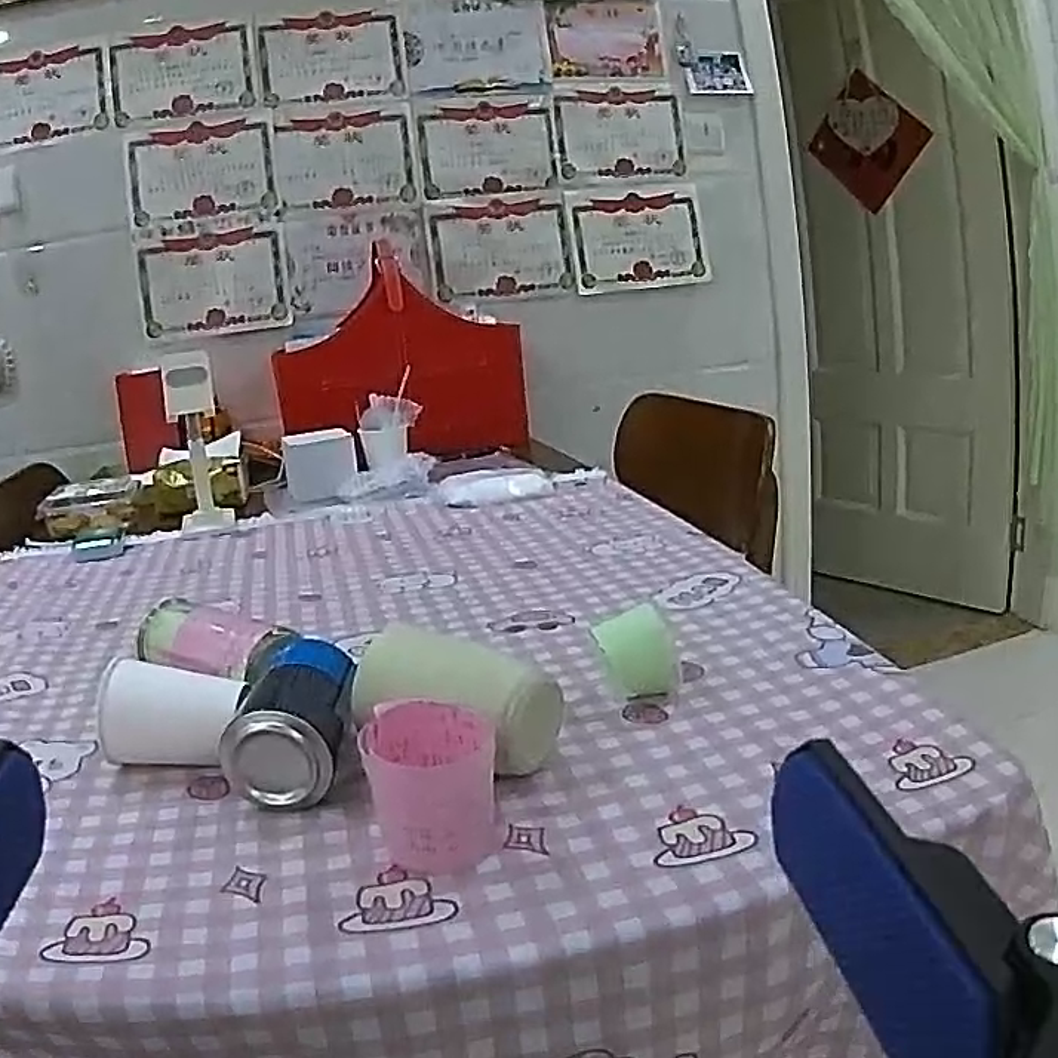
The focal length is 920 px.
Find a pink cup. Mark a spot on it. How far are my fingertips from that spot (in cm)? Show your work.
Where the fingertips would meet: at (410, 744), depth ≈ 12.9 cm
Pink cup: at (421, 753), depth ≈ 43.4 cm
Ahead = object depth - fingertip depth = 43.4 - 12.9 = 30.5 cm
Right of the fingertips ≈ 0.8 cm
Down from the fingertips ≈ 9.1 cm
Distance = sqrt(ahead^2 + right^2 + down^2) = sqrt(30.5^2 + 0.8^2 + 9.1^2) = 31.8 cm
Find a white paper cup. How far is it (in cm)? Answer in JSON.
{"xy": [157, 713], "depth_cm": 53.2}
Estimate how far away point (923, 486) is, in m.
2.35
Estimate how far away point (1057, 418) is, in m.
1.93
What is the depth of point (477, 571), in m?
0.89
